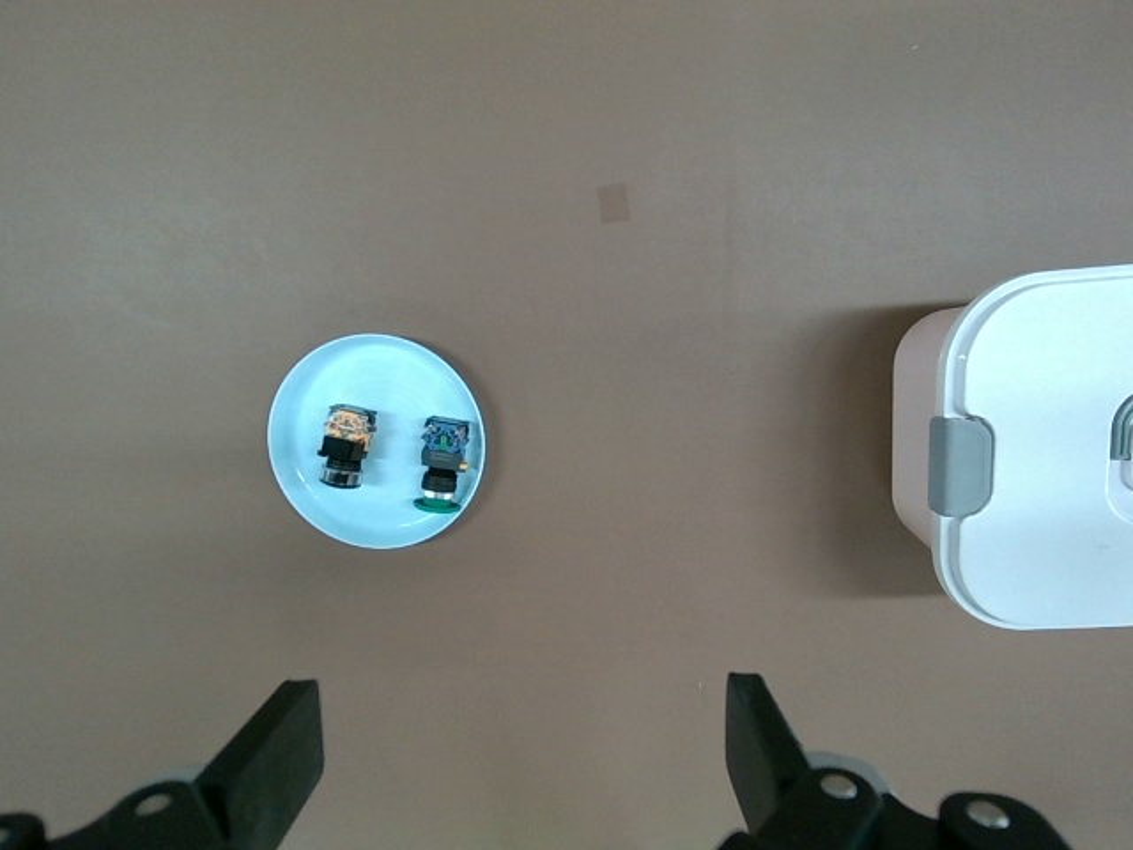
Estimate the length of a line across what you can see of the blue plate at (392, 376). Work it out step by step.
Physical size ≈ 18.4 cm
Opposite edges: (377, 335), (377, 548)
Apparent size = 548 − 335 = 213 px
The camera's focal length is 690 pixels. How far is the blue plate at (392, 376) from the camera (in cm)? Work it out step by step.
Depth = focal length × physical size / apparent size = 690 × 18.4 / 213 = 59.6 cm
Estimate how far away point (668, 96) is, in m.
0.55
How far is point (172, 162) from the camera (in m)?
0.56
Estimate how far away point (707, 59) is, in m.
0.54
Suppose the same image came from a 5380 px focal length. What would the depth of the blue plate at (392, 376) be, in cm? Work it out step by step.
Depth = focal length × physical size / apparent size = 5380 × 18.4 / 213 = 464.8 cm
